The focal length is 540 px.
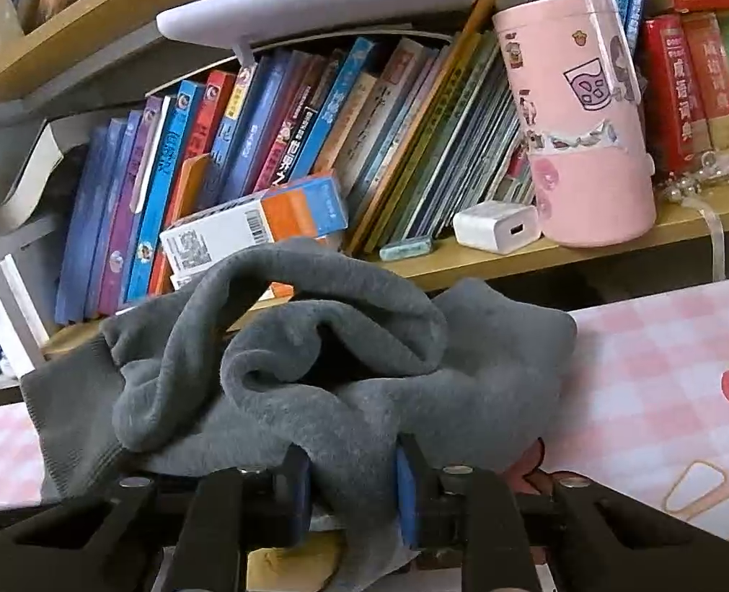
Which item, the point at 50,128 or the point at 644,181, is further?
the point at 50,128

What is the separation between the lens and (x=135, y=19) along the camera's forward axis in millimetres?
410

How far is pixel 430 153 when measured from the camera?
1.338 ft

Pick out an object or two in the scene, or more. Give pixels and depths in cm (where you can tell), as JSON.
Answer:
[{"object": "pink tumbler", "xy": [582, 127], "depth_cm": 29.9}, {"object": "garment", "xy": [340, 372]}, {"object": "white charger", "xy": [495, 228], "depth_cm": 35.7}, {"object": "bookshelf", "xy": [621, 246], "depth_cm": 33.9}]

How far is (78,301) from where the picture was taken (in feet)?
1.734

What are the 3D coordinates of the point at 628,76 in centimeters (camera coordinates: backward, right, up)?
(-29.7, 17.0, 14.3)

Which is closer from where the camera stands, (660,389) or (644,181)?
(660,389)

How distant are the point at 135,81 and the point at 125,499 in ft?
1.783

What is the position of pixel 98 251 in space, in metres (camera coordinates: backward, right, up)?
(-0.504, -0.272, 0.048)

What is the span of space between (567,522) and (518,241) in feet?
1.011

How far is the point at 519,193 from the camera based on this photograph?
401 mm

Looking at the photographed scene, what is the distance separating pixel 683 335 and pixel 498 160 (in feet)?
0.640

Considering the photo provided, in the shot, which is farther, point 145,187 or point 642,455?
point 145,187

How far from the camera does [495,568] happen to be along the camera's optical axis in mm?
61

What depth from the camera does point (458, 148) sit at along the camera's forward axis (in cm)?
40.2

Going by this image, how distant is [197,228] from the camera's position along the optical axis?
0.401 m

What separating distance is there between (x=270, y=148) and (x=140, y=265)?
0.181 metres

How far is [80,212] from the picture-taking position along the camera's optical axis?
494mm
